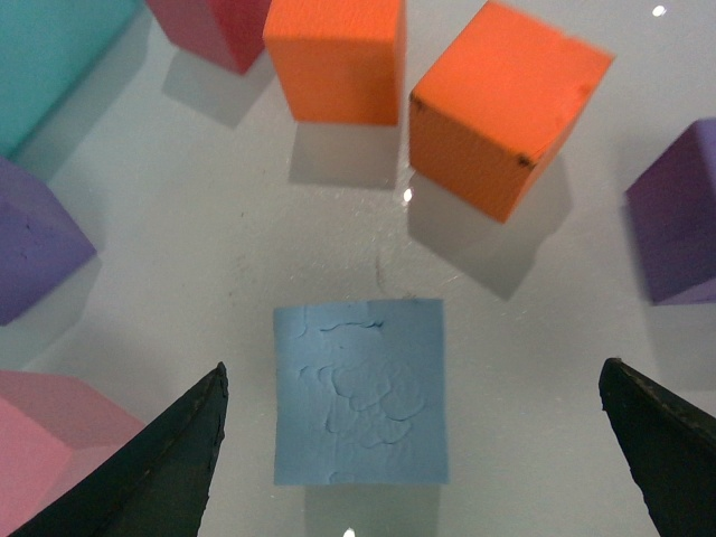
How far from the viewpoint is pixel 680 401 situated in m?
0.082

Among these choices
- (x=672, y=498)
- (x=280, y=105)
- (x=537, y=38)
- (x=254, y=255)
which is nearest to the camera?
(x=672, y=498)

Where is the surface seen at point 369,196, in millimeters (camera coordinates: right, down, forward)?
(6, -42, 244)

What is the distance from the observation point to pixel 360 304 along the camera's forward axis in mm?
158

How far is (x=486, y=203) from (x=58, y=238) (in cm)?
21.6

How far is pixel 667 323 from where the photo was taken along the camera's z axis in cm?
20.9

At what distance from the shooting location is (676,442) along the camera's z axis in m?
0.077

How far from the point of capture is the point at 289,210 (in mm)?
247

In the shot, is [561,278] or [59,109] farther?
[59,109]

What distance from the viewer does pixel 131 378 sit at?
8.91 inches

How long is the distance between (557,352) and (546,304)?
0.077 feet

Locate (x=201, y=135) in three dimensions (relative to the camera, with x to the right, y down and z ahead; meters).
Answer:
(-0.095, -0.083, 0.268)

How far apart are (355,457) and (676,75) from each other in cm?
26.0

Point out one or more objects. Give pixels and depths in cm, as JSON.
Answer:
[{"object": "desk", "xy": [225, 257], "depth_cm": 24.2}]

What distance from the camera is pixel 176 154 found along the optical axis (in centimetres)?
26.6

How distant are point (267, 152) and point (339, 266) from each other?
0.275 feet

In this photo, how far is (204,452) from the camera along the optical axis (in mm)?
87

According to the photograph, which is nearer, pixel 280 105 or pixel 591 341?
pixel 591 341
